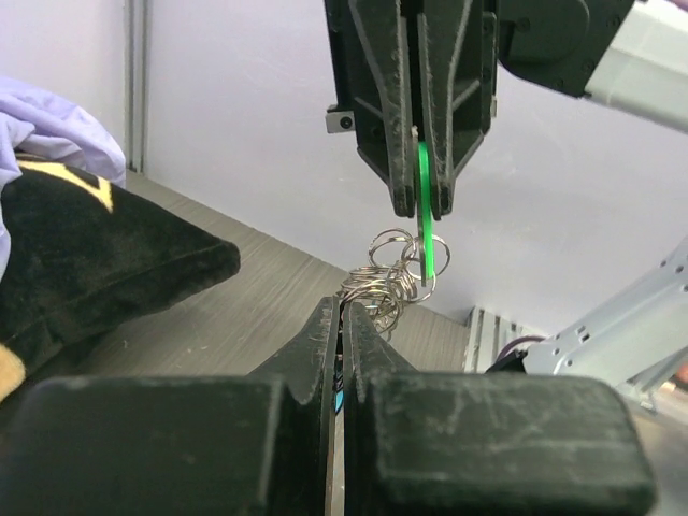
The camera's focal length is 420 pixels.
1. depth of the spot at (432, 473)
3.0cm.
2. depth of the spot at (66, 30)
62.6cm.
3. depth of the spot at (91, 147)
47.2cm.
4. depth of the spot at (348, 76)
19.2cm.
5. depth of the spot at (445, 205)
12.8cm.
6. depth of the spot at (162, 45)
73.6cm.
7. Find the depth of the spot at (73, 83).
Estimated at 67.3cm.
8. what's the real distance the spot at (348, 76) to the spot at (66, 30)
The distance is about 65.7cm.
